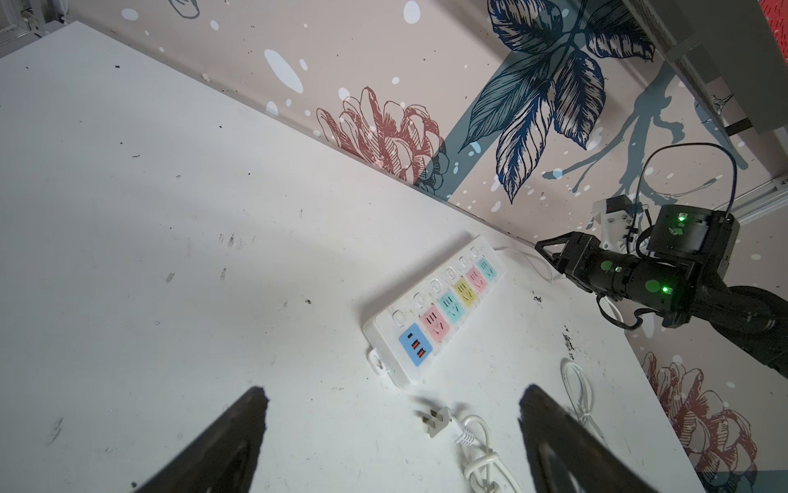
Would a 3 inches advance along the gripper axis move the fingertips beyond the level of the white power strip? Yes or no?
No

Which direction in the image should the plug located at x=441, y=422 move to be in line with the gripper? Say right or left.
Left

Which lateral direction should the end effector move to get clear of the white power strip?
Left

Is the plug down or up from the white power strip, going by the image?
Down

